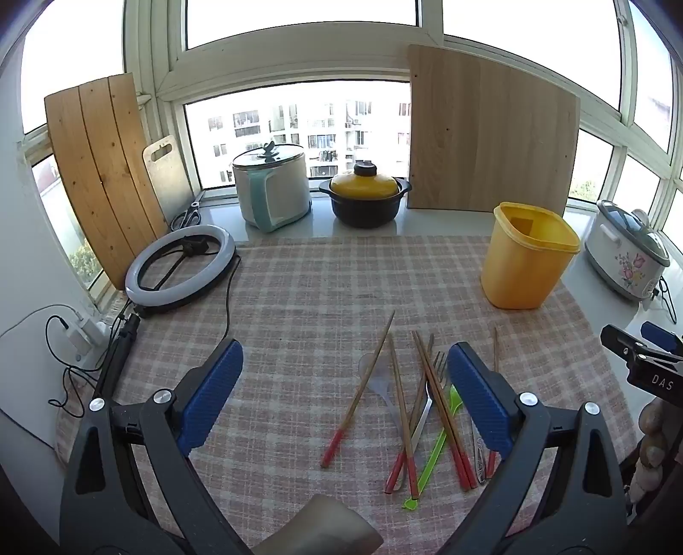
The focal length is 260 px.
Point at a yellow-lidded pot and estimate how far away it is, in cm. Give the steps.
Location: (361, 184)
Edges: (331, 180), (395, 180)
Span in the image = 395 - 331 = 64 px
Actual span ≈ 13.8 cm
Depth = focal length * actual span / span in the image = 260 * 13.8 / 64 = 56.1 cm
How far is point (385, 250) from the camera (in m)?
0.49
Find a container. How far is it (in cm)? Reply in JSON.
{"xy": [532, 247], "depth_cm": 27.6}
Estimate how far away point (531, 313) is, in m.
0.36
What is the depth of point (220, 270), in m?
0.42
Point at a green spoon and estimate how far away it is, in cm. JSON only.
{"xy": [442, 440], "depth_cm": 22.9}
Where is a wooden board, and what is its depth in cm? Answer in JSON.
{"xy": [494, 133], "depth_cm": 50.9}
